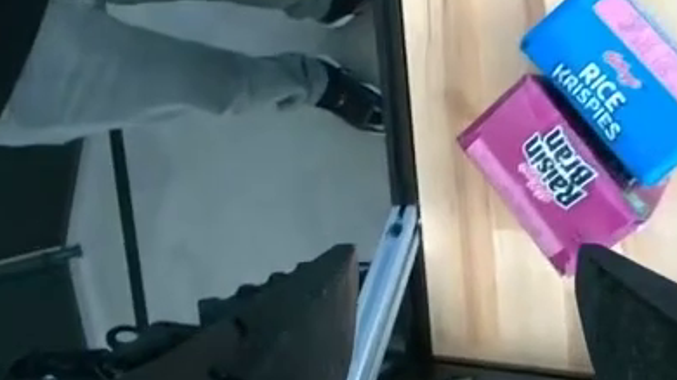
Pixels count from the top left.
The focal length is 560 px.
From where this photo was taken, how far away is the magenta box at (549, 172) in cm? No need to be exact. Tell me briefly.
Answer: The camera is separated from the magenta box at (549, 172) by 20 centimetres.
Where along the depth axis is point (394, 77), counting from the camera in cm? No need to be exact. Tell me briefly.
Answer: In this image, the depth of point (394, 77) is roughly 38 centimetres.
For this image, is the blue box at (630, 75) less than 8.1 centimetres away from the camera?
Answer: No
